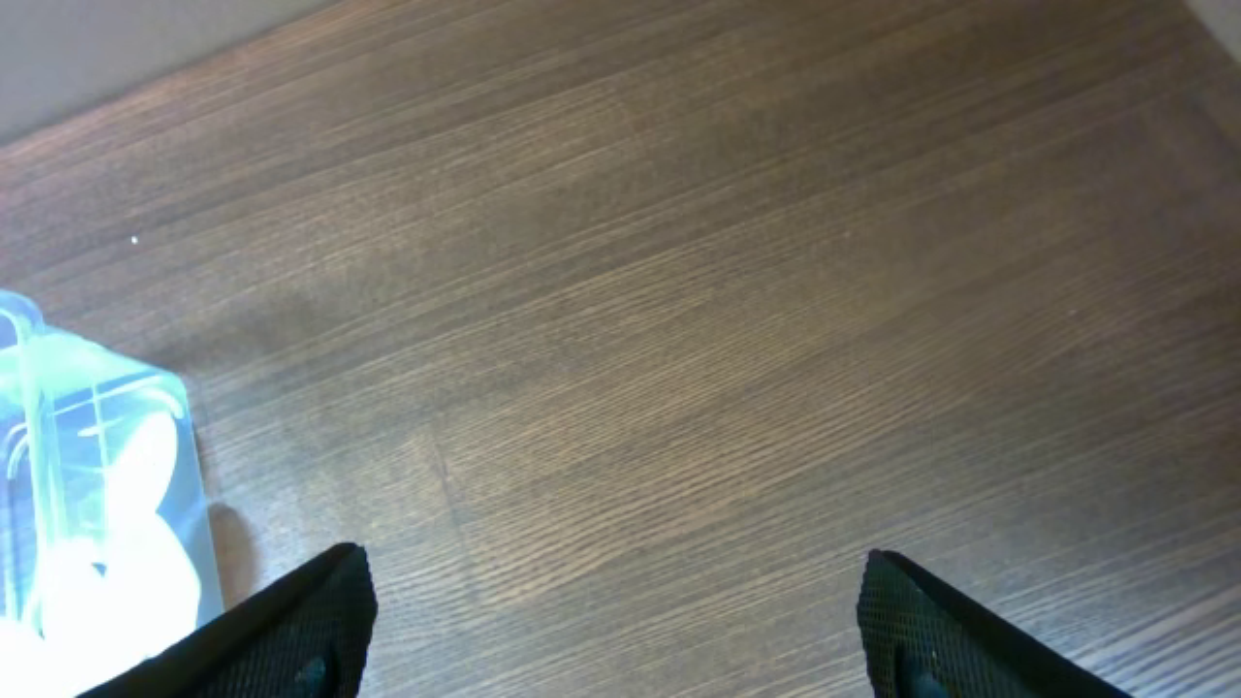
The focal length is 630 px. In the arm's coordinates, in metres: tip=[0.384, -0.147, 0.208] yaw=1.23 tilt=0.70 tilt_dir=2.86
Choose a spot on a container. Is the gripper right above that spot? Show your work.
Container: pixel (109, 580)
Spot straight below the gripper: (637, 538)
Offset right in the picture ≈ -0.259 m
Offset up in the picture ≈ -0.023 m
Picture right, in the arm's axes = (cos(yaw), sin(yaw)) = (cos(1.23), sin(1.23)) = (0.334, 0.942)
Picture up, in the arm's axes = (-sin(yaw), cos(yaw)) = (-0.942, 0.334)
Move = offset right × picture right + offset up × picture up = -0.259 × (0.334, 0.942) + (-0.023) × (-0.942, 0.334) = (-0.065, -0.252) m
New position = tip + move = (0.384, -0.147) + (-0.065, -0.252) = (0.319, -0.399) m
Length of the move = √((-0.065)² + (-0.252)²) = 0.260 m
Lined up (within 0.02 m)? 0.260 ≥ 0.02, so no
